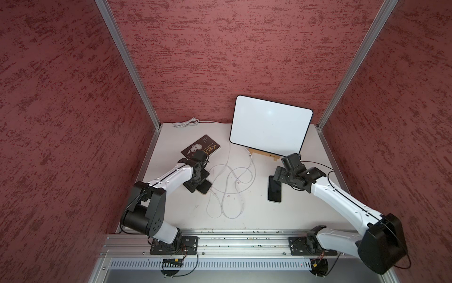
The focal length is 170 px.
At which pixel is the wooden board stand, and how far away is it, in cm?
(276, 157), 101.7 cm
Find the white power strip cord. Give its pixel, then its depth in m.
(193, 120), 1.211 m
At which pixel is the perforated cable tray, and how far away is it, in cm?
(148, 264), 70.9 cm
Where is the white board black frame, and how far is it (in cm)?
(278, 128), 91.7 cm
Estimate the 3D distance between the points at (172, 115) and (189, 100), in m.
0.19
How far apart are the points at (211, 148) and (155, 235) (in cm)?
64.5
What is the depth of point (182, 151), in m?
1.07
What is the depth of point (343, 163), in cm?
102.5
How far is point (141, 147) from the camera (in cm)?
106.8
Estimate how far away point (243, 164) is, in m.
1.02
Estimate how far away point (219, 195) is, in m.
0.90
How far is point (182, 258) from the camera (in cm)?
71.8
